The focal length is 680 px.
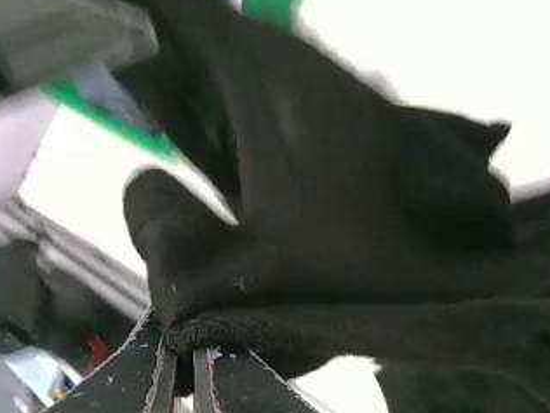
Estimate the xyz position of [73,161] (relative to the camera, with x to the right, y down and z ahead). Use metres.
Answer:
(-0.225, -0.051, 0.745)

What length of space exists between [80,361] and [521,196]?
1.307 ft

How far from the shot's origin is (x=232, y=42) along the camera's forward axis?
255mm

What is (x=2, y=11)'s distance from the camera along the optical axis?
0.27 m

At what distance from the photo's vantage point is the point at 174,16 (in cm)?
27.1

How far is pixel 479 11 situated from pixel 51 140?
503 millimetres

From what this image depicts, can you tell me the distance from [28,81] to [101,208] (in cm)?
41.3

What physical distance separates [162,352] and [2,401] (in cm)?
64.7

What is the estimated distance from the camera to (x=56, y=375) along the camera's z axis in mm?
637

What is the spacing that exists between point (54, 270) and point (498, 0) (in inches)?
17.91

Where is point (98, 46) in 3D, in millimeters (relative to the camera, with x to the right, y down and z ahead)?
(-74, -67, 278)

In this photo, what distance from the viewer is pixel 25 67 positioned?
0.28 meters

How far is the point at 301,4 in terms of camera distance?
2.005ft

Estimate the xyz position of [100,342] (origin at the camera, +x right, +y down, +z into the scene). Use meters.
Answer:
(-0.157, 0.122, 0.598)

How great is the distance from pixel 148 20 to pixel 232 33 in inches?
1.60

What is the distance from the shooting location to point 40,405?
631 mm

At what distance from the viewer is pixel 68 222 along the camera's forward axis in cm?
70.9

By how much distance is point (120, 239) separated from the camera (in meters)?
0.65
